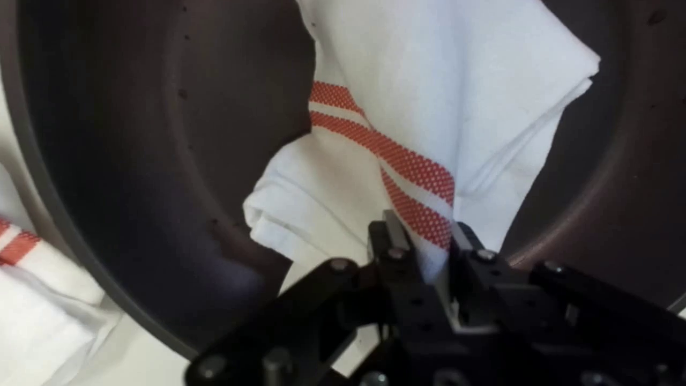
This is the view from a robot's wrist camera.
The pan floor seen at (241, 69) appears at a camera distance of 7.7 in.
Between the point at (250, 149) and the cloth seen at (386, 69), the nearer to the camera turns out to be the cloth seen at (386, 69).
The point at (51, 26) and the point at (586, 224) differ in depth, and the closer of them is the point at (51, 26).
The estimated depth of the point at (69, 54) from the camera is 6.2 in.
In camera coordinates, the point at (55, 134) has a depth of 6.2 in.
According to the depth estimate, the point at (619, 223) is 8.5 in from the camera.
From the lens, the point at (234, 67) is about 7.7 in away.
